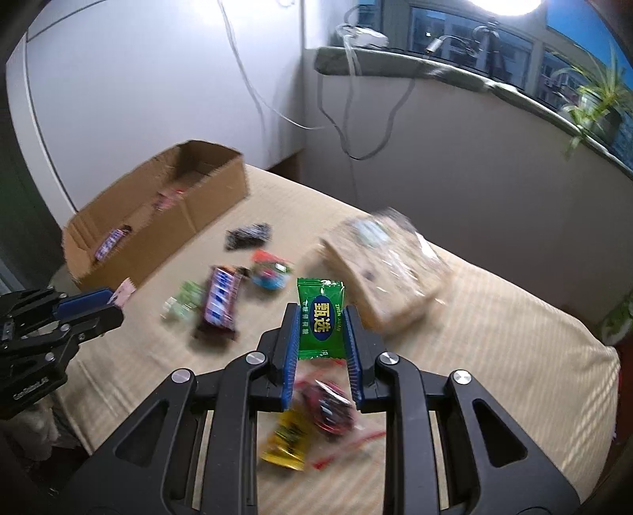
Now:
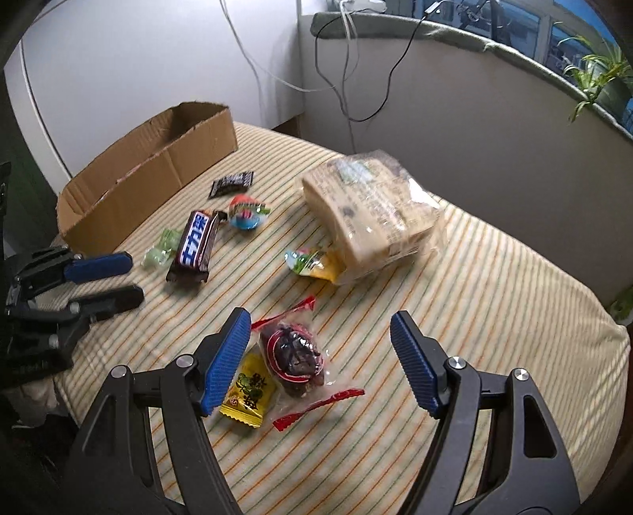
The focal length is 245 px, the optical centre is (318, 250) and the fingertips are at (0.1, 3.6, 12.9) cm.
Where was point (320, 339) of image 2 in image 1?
[347, 390]
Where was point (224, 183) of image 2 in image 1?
[241, 236]
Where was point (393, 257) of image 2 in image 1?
[411, 318]
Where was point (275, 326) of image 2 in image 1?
[310, 383]
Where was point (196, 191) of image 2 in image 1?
[211, 241]
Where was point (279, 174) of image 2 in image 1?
[295, 227]
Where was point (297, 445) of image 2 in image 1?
[333, 480]
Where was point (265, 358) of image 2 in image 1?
[302, 410]
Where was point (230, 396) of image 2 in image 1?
[271, 444]
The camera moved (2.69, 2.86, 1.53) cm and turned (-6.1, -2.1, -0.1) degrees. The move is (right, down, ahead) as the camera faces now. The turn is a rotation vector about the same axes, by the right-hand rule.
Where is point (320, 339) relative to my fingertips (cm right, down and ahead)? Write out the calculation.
Match in image 1: (347, 390)
Lens distortion: too large to triangulate
Depth ≈ 15.6 cm
Right of the camera ≈ 0.1 cm
Down from the camera ≈ 5.9 cm
From the fingertips = (right, down, depth) − fingertips = (0.1, 5.9, 15.6) − (0.1, 3.6, 12.9) = (0.0, 2.3, 2.7) cm
Between the fingers? no
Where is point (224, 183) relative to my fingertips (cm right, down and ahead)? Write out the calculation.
Match in image 1: (241, 236)
Lens distortion: too large to triangulate
Depth ≈ 24.1 cm
Right of the camera ≈ -10.0 cm
Down from the camera ≈ -7.2 cm
From the fingertips = (right, down, depth) − fingertips = (-10.0, -7.2, 24.1) − (0.1, 3.6, 12.9) = (-10.1, -10.8, 11.2) cm
Between the fingers? no
